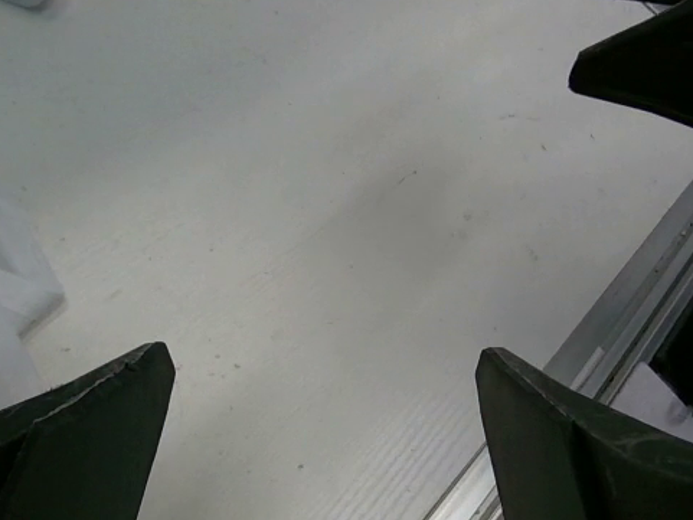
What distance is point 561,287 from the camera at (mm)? 396 mm.
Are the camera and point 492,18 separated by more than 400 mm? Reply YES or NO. YES.
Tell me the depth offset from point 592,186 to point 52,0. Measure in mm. -65 mm.
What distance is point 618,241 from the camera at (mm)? 428 mm.
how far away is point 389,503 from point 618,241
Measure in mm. 265 mm.
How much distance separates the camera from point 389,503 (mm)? 305 mm.
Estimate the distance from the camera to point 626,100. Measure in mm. 205 mm.
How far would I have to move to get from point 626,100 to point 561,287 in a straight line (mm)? 212 mm.
